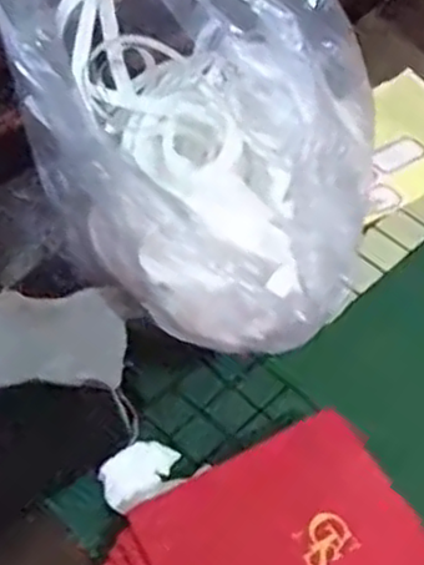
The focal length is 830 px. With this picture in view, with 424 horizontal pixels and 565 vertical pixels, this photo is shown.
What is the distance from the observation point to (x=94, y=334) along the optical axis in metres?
0.497

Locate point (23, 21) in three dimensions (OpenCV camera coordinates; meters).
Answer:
(-0.102, -0.142, 0.464)

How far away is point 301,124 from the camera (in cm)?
49.9

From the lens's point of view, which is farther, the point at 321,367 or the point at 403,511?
the point at 321,367

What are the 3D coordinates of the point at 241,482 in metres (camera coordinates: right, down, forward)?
(0.017, 0.114, 0.474)

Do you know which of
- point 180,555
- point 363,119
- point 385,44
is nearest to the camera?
point 180,555

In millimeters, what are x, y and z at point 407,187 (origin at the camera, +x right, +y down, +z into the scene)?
(163, -79, 677)

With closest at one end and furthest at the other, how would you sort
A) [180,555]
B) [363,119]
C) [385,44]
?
[180,555] < [363,119] < [385,44]

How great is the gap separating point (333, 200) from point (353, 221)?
19 millimetres

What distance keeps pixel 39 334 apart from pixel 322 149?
20.1 cm

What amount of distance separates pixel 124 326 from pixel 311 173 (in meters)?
0.146

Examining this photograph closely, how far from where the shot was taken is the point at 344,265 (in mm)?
499

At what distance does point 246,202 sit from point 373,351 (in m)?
0.176

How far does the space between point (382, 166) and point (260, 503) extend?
1.107ft

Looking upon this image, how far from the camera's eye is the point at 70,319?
0.493 m

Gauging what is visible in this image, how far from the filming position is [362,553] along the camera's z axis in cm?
44.8

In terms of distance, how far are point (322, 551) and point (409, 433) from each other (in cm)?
14.2

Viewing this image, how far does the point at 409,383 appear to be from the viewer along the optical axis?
574mm

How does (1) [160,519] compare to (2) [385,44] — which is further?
(2) [385,44]

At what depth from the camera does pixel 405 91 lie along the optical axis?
0.744 metres

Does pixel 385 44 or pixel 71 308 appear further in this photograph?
pixel 385 44

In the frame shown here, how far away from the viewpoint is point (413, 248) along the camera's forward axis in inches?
25.09

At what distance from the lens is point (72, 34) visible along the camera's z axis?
45.8cm
